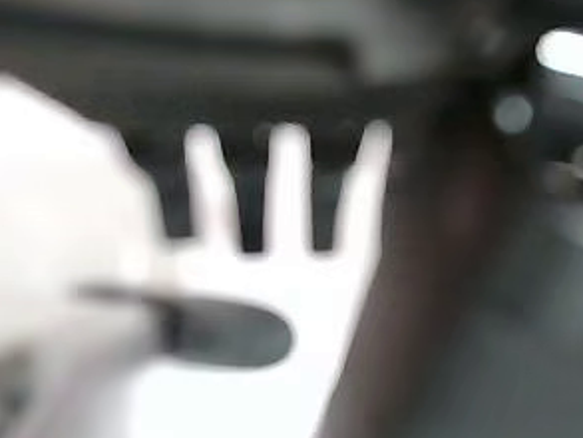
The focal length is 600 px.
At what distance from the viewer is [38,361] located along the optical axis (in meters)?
0.17

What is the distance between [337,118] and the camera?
0.07 m

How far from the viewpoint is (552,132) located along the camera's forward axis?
0.176 feet

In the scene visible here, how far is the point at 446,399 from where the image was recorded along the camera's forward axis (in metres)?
0.06

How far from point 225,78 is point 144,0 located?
1.3 centimetres

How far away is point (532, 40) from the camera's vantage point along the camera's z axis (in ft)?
0.18

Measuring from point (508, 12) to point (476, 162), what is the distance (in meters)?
0.01

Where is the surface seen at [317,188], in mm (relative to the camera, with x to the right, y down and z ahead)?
(7, -8, 173)

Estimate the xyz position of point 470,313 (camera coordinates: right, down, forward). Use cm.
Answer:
(1.6, 0.9, 5.4)

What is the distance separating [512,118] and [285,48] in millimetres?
21

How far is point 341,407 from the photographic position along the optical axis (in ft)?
0.23

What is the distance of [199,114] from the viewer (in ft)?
0.24

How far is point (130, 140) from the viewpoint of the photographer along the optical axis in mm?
178

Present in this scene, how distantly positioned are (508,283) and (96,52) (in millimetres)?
42

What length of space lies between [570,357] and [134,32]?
0.05 metres

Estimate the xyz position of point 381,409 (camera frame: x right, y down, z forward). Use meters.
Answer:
(0.010, 0.021, 0.064)

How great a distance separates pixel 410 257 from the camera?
0.201ft
